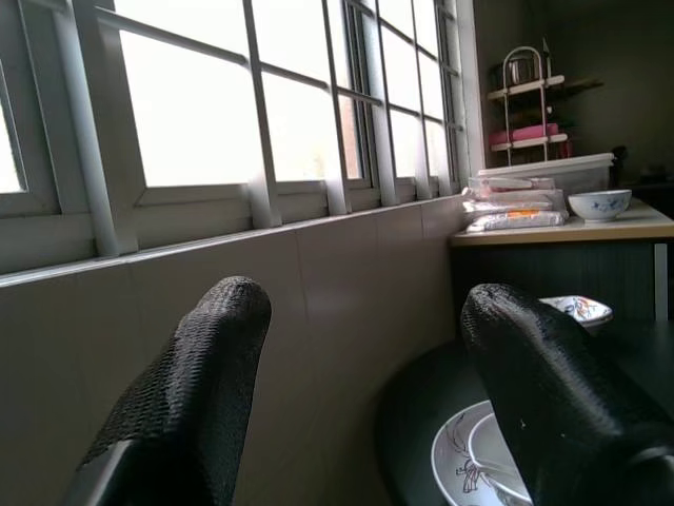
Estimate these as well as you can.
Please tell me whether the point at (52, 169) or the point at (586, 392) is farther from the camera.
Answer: the point at (52, 169)
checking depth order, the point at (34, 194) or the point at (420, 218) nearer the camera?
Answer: the point at (34, 194)
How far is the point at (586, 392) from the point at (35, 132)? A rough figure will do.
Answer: 40 cm
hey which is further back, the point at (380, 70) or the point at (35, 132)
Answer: the point at (380, 70)
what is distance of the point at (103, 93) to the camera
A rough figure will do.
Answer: 34 cm
